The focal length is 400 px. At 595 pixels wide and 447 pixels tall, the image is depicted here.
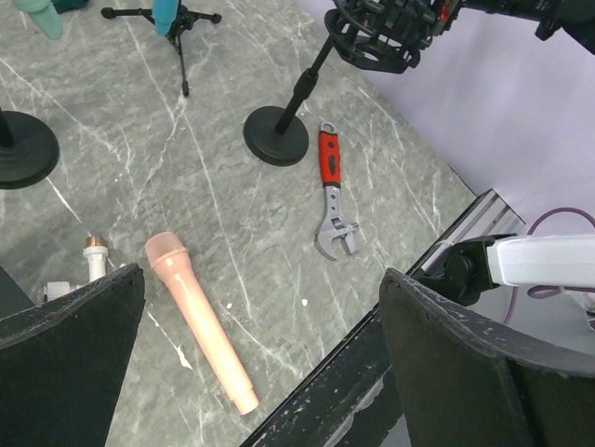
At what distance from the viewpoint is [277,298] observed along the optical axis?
1.794ft

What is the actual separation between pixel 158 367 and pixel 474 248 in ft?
1.370

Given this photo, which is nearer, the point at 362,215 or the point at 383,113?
the point at 362,215

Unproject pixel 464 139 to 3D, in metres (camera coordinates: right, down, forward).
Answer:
(0.321, -0.162, 0.789)

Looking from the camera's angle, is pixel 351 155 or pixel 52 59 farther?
pixel 351 155

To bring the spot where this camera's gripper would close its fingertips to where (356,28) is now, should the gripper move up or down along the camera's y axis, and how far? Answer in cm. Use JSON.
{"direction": "up", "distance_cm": 19.7}

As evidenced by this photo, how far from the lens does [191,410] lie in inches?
17.76

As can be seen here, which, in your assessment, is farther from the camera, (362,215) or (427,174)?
(427,174)

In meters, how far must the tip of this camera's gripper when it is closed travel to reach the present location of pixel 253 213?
0.442

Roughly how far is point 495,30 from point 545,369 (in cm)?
73.2

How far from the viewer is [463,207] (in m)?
0.758

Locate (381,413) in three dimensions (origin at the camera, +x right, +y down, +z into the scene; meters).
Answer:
(0.110, 0.250, 0.528)

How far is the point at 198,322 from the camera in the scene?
0.463m

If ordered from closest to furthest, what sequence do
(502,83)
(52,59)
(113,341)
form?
1. (113,341)
2. (52,59)
3. (502,83)

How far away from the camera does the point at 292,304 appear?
1.811ft

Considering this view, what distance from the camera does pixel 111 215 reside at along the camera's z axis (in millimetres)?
508

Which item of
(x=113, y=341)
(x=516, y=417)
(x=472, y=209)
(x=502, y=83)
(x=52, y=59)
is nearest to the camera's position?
(x=516, y=417)

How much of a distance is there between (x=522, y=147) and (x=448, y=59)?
0.203 metres

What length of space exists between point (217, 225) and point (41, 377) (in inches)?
19.01

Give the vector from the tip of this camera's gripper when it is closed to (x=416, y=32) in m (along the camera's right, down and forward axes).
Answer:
(0.128, -0.202, 0.241)

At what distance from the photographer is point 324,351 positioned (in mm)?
542

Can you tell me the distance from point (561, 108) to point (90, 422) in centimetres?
75.9

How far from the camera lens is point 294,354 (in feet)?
1.719

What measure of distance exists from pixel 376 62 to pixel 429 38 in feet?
0.195

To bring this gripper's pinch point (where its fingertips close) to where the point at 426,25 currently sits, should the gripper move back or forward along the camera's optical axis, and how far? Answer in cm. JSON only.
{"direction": "forward", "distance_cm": 23.8}

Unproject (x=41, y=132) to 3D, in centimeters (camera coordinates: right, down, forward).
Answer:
(-33.2, -11.8, 50.1)

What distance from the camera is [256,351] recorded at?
507 millimetres
